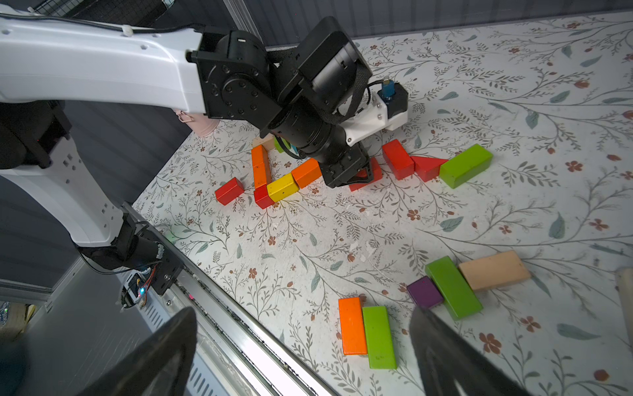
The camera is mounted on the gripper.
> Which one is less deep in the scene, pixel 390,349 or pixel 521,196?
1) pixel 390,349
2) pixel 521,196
1
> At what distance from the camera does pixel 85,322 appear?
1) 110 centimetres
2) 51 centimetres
2
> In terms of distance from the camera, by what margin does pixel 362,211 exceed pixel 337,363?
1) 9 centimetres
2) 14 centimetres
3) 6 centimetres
1
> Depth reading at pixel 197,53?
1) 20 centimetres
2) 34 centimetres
1
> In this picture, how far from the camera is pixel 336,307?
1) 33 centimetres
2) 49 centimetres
1
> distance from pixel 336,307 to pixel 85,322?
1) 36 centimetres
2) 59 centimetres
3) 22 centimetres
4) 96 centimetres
2
